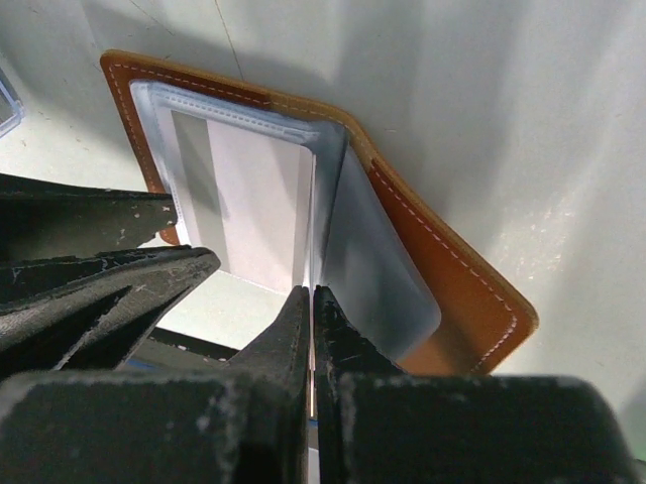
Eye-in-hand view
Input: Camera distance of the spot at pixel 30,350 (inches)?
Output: 5.3 inches
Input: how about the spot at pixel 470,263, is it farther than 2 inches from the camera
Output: yes
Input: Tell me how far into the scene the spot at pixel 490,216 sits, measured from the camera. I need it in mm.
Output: 141 millimeters
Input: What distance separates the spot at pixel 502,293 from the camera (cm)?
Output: 10.1 centimeters
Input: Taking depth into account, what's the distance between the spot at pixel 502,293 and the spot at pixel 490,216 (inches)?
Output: 1.8 inches
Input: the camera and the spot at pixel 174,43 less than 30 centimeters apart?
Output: yes
